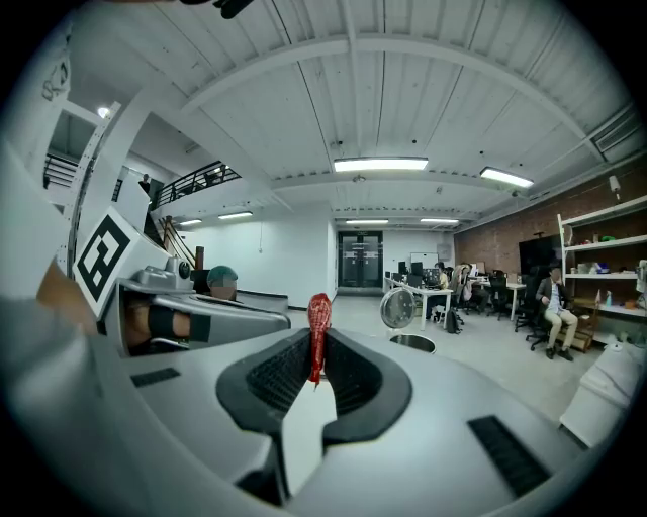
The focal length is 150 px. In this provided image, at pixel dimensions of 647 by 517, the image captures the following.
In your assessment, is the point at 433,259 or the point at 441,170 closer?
the point at 441,170

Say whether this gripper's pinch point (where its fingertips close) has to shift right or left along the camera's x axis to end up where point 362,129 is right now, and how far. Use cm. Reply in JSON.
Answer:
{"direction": "right", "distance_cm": 52.1}

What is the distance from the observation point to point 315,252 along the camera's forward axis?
389.5cm

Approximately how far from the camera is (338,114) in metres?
1.37

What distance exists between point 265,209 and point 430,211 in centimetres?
493.8

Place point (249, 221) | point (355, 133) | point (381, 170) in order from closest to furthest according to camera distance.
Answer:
point (355, 133) → point (381, 170) → point (249, 221)

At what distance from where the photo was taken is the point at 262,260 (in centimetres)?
416.7

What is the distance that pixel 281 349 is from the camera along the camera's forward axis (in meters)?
0.07

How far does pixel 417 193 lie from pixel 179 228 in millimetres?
7865

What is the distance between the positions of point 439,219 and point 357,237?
2600 millimetres

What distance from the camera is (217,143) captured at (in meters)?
1.51

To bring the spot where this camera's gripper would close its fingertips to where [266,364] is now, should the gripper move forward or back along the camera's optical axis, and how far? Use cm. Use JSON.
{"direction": "back", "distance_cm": 4.3}

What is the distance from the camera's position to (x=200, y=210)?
4023 mm

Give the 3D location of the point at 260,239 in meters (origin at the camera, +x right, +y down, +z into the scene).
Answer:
(-1.756, -0.484, 4.214)

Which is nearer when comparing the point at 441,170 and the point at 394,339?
the point at 394,339

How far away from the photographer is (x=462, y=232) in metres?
3.98

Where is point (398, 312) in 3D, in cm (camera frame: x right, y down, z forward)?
(23.2, 16.8, 41.5)

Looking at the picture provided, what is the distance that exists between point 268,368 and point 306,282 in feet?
12.77

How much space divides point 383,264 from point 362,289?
110.4 centimetres

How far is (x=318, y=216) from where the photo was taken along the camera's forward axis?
3.93 meters

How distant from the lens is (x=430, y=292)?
2340 millimetres

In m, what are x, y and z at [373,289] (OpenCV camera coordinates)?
(1.735, 1.090, 4.875)

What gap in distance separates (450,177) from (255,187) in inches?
151.92

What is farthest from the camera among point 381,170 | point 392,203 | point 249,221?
point 249,221

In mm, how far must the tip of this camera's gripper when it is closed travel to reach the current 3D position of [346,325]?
3231

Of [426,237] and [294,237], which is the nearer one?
[294,237]

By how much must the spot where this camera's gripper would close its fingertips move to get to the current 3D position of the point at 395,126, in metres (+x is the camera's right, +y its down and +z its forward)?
(0.918, -1.648, 1.322)
